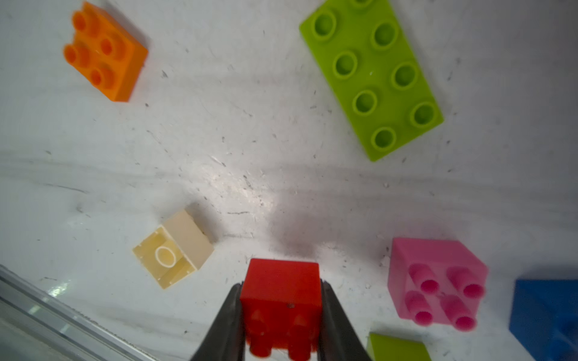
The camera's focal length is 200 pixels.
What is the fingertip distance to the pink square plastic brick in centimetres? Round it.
approximately 7 centimeters
